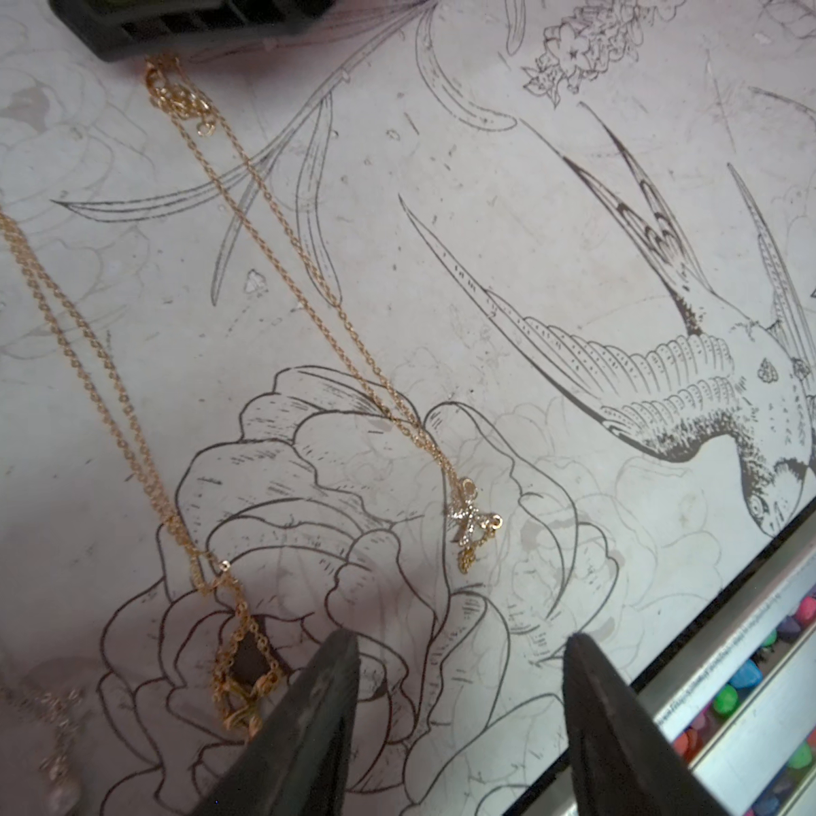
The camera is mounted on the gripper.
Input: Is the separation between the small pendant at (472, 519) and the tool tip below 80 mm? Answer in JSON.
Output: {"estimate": true}
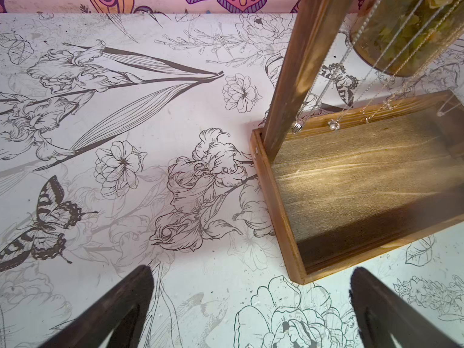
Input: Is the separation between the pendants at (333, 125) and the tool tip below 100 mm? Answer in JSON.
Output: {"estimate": false}
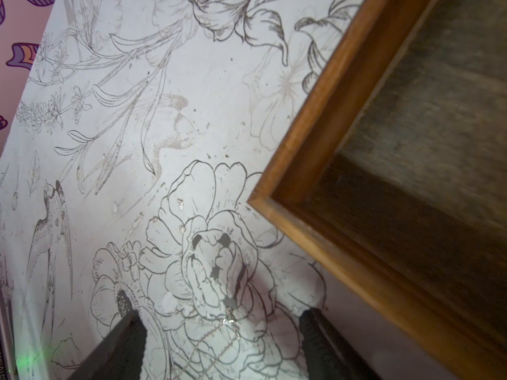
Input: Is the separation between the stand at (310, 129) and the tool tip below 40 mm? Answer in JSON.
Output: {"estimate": false}
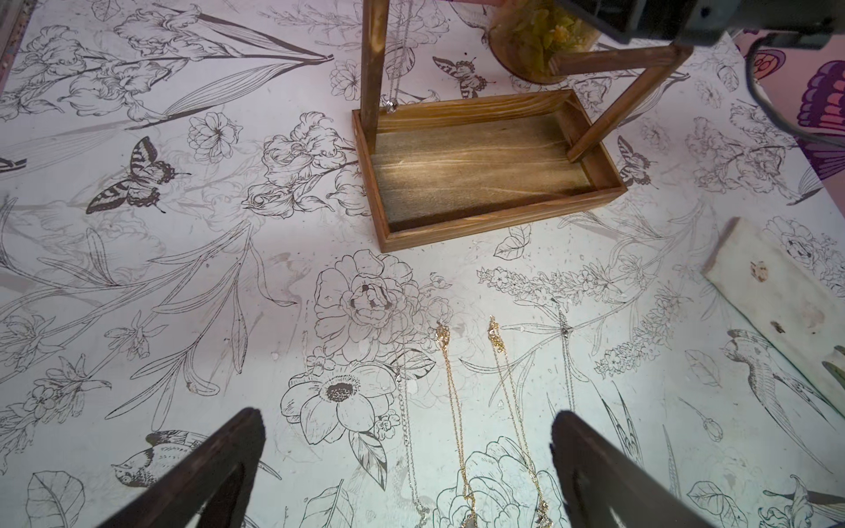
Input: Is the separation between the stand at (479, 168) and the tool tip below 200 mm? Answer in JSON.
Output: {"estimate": false}
